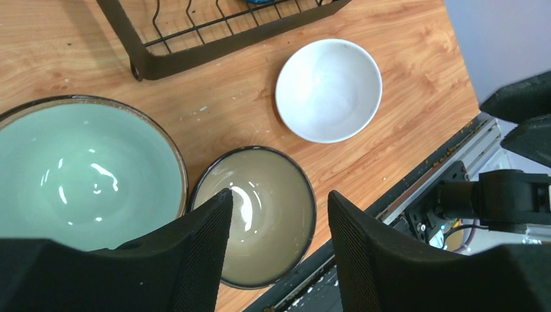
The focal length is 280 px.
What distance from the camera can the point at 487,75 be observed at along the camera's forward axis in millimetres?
617

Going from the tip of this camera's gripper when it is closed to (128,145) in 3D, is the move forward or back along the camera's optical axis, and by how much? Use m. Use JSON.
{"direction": "forward", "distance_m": 0.060}

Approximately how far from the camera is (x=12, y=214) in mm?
172

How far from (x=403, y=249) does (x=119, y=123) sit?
0.198m

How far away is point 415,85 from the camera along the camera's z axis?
500 mm

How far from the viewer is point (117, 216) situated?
215mm

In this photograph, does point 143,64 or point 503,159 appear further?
point 503,159

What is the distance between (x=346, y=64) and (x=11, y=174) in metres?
0.348

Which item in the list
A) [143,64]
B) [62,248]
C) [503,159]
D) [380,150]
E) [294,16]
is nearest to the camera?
[62,248]

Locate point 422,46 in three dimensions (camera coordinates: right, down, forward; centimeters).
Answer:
(26.9, -21.2, 52.5)

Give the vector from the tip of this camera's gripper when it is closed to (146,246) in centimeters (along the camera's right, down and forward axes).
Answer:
(-3.4, 0.4, -7.8)

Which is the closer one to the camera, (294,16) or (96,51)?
(96,51)

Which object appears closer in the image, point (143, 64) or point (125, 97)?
point (143, 64)

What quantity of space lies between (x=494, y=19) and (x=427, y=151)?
331 millimetres

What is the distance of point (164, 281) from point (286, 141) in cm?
29.2

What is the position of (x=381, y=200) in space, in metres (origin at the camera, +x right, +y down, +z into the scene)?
(0.154, 0.063, 0.427)

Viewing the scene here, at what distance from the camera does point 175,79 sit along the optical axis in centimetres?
28.5

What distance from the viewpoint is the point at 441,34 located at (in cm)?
56.7

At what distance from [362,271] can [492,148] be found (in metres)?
0.716

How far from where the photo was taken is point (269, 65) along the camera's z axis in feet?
1.133

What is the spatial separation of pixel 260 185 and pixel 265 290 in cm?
12.1

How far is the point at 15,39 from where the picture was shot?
22.4cm

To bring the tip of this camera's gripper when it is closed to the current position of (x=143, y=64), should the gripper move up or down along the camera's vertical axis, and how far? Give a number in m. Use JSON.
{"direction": "up", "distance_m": 0.095}

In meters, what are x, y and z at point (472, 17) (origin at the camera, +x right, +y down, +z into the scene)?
(0.411, -0.301, 0.591)

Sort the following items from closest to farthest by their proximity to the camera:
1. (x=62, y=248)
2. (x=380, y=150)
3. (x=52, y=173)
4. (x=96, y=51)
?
(x=62, y=248), (x=52, y=173), (x=96, y=51), (x=380, y=150)

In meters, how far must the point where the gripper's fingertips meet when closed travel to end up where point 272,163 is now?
0.125

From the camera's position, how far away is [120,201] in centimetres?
21.8
